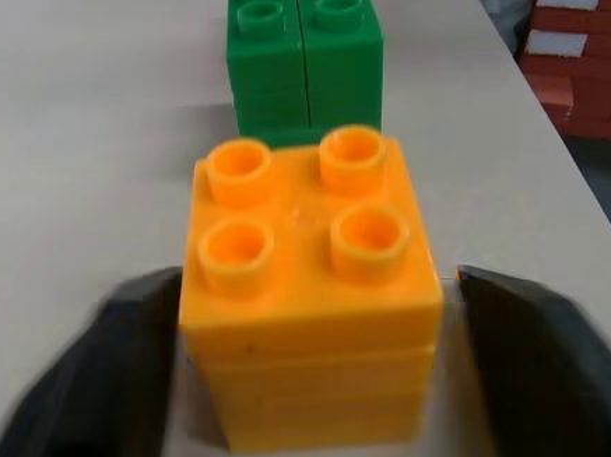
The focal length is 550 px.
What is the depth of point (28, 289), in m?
0.112
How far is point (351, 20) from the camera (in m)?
0.105
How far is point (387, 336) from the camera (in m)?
0.067
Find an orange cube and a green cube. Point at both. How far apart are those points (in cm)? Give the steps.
Orange cube: pixel (312, 285), depth ≈ 6.8 cm
Green cube: pixel (311, 45), depth ≈ 10.4 cm
Offset across the image ≈ 4.4 cm
Depth offset = 10.4 - 6.8 = 3.6 cm
Total distance = √(offset across the image² + depth offset²) = √(4.4² + 3.6²) = 5.7 cm
